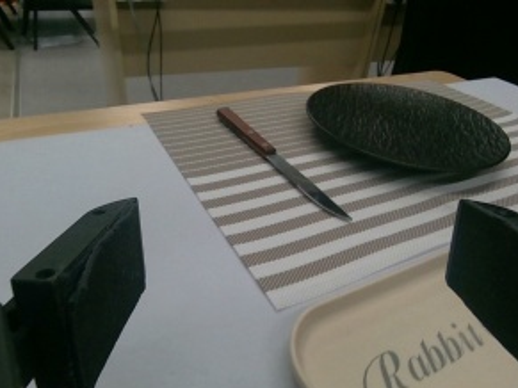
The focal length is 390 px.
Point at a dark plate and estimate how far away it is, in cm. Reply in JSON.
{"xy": [399, 123], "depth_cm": 43.0}
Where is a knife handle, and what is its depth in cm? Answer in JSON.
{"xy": [228, 118], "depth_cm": 40.3}
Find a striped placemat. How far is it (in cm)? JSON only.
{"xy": [307, 253], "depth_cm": 26.5}
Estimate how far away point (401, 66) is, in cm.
157.1
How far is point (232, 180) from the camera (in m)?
0.330
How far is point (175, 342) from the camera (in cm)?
20.4
